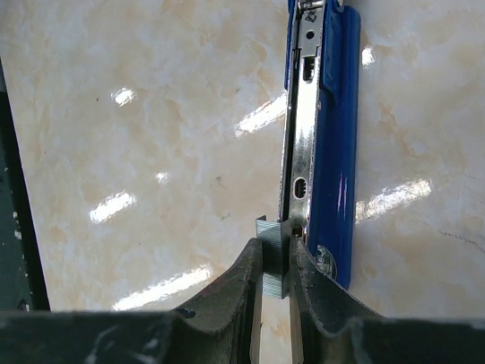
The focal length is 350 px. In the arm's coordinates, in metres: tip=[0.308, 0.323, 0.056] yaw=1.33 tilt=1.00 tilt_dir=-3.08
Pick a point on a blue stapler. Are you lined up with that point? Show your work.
Blue stapler: at (324, 35)
Going straight down, the gripper lands at: (278, 246)
Error right in the picture ≈ 0.016 m
Error up in the picture ≈ 0.095 m
Picture right, in the arm's axes = (cos(yaw), sin(yaw)) = (cos(1.33), sin(1.33)) = (0.238, 0.971)
Picture up, in the arm's axes = (-sin(yaw), cos(yaw)) = (-0.971, 0.238)
Move = error right · picture right + error up · picture up = 0.016 · (0.238, 0.971) + 0.095 · (-0.971, 0.238) = (-0.088, 0.038) m
New position = tip + move = (0.308, 0.323) + (-0.088, 0.038) = (0.220, 0.361) m
Distance to move = √((-0.088)² + 0.038²) = 0.096 m
Lined up (within 0.02 m)? 0.096 ≥ 0.02, so no
